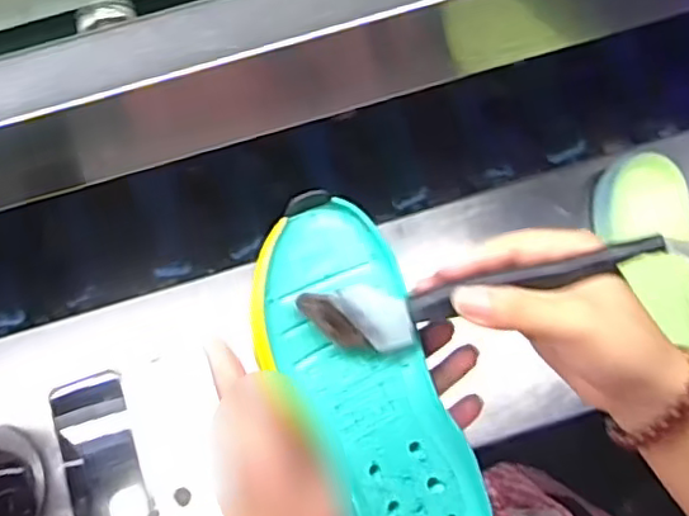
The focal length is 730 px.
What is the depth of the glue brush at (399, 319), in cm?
35.3
